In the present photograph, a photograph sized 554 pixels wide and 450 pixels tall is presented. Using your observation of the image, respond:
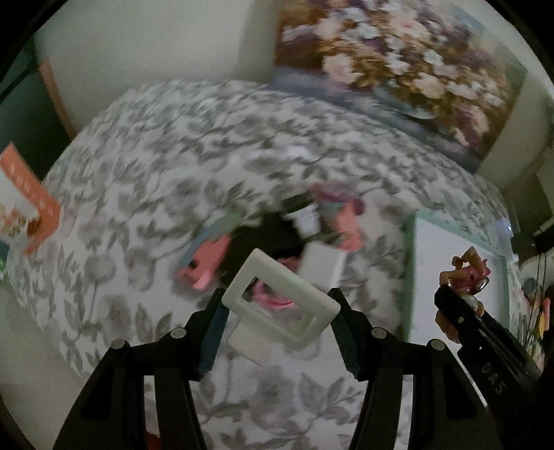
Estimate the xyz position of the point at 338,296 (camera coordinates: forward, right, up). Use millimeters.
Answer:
(108, 33, -31)

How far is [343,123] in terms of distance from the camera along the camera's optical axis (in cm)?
37.9

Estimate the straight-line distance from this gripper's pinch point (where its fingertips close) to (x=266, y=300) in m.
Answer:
0.09

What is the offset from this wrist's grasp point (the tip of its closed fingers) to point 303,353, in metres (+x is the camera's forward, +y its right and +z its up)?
(0.075, 0.029, -0.091)

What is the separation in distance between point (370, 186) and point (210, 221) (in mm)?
245

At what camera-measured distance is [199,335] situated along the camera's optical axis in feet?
0.24

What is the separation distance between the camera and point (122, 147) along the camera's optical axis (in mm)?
322

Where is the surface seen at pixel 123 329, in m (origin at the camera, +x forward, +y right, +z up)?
(0.195, -0.187, -0.112)

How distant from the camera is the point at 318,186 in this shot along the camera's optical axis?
0.948 ft

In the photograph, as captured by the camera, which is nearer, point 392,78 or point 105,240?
point 105,240

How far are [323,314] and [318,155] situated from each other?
0.967ft

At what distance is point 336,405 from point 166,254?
0.27 m

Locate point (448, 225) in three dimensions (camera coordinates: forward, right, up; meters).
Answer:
(0.261, 0.277, 0.019)

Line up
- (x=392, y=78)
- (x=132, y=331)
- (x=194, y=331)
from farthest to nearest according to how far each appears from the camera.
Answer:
(x=392, y=78)
(x=132, y=331)
(x=194, y=331)

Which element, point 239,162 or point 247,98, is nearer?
point 239,162

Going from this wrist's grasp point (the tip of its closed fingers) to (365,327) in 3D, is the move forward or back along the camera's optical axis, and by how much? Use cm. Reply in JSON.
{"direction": "back", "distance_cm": 5.2}

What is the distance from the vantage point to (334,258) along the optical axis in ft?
0.67

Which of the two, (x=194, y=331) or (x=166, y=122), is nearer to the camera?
(x=194, y=331)

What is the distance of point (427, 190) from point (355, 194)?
169 mm

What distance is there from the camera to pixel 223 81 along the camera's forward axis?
44.0 cm

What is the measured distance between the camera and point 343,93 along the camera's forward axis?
1.261 ft

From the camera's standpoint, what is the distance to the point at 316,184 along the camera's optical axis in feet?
0.95

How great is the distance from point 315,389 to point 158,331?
0.616 ft

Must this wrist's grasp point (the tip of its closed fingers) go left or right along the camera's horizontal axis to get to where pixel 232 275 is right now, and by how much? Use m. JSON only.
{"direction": "left", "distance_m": 0.044}

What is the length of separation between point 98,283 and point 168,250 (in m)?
0.12

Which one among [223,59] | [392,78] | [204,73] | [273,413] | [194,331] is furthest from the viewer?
[204,73]

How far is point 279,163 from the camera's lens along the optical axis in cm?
31.3
